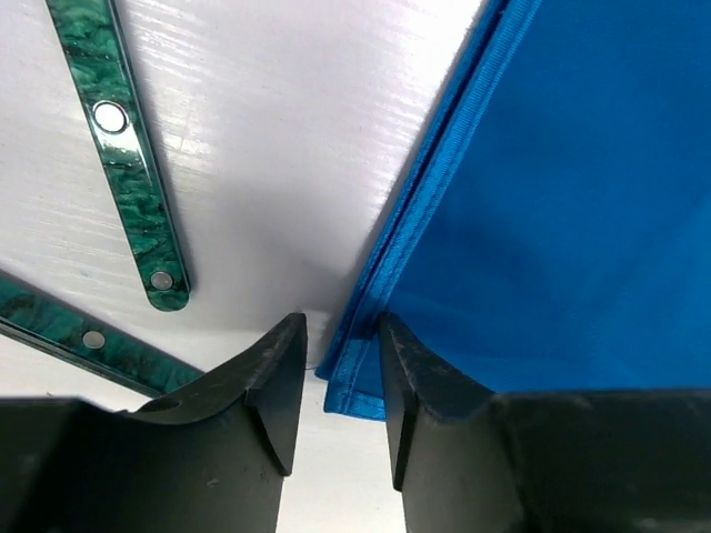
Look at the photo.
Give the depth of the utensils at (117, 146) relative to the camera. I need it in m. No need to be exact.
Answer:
0.11 m.
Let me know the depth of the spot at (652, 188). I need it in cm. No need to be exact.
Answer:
14 cm.
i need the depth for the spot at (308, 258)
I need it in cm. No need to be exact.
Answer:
14 cm.
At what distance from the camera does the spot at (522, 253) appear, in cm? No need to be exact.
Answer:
15 cm.
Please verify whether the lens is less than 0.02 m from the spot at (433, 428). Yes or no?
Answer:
No.
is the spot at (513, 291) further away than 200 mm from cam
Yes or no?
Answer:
No.
